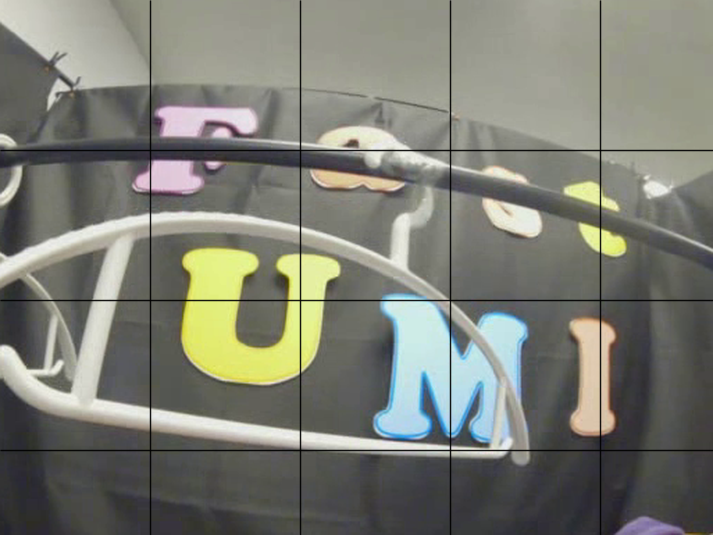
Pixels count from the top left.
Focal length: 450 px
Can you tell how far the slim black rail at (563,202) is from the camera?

28.9 centimetres.

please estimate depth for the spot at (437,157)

119.1 centimetres.

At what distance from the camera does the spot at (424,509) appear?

74.1 centimetres.

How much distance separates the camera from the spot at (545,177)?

124.9 centimetres.

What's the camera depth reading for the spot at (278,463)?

73.2 centimetres.

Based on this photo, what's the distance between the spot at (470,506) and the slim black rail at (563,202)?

76.0 centimetres.

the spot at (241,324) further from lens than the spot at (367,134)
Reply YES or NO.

NO.

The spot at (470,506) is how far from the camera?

76.0 centimetres.

